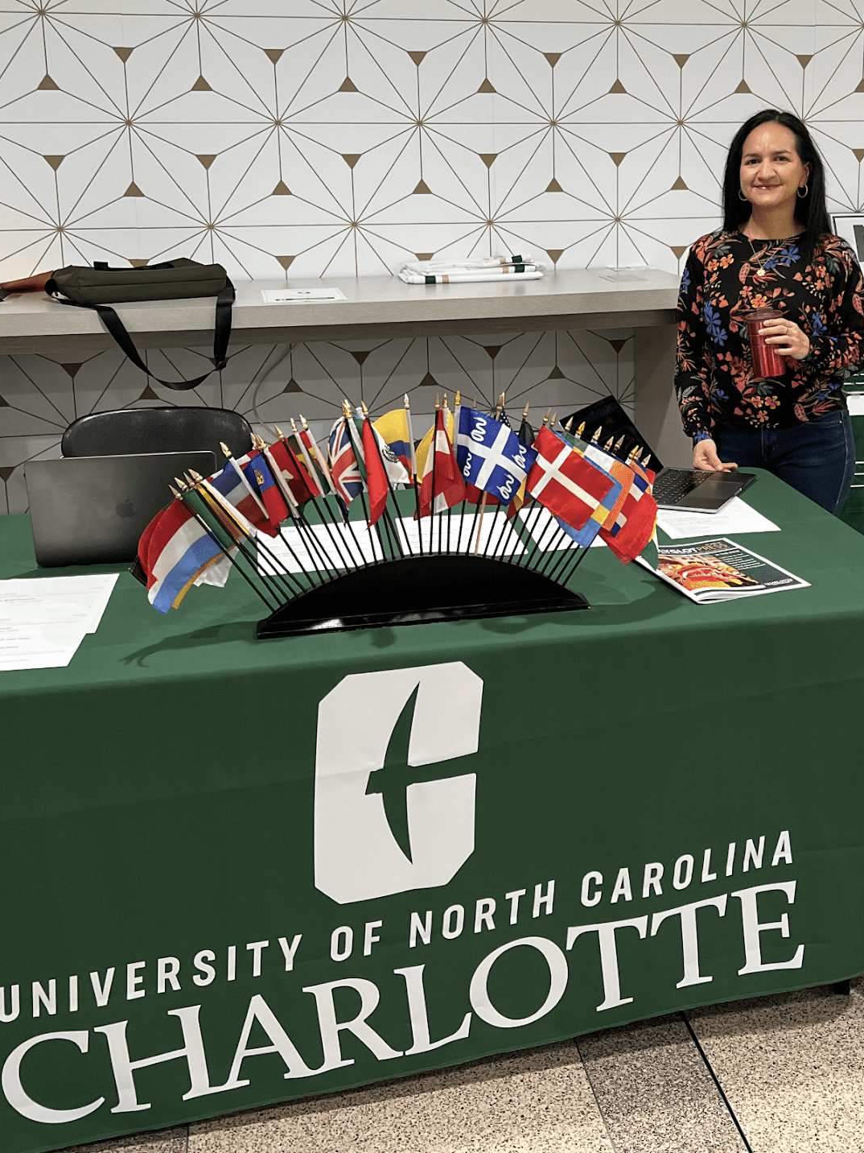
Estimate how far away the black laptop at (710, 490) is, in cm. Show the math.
Opposite edges: (654, 478), (755, 479)
Physical size ≈ 20.8 cm
Size in pixels = sqrt((755 - 654)^2 + (479 - 478)^2) = 101 px
Focal length ≈ 1210 px
Distance = focal length * physical size / size in pixels = 1210 * 20.8 / 101 = 249.2 cm
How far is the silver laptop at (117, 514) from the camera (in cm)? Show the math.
Opposite edges: (26, 483), (214, 470)
Physical size ≈ 32.2 cm
Size in pixels = sqrt((214 - 26)^2 + (483 - 470)^2) = 188 px
Distance = focal length * physical size / size in pixels = 1210 * 32.2 / 188 = 207.2 cm
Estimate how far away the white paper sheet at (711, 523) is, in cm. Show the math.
Opposite edges: (657, 526), (765, 516)
Physical size ≈ 20.8 cm
Size in pixels = sqrt((765 - 657)^2 + (526 - 516)^2) = 108 px
Distance = focal length * physical size / size in pixels = 1210 * 20.8 / 108 = 233.0 cm
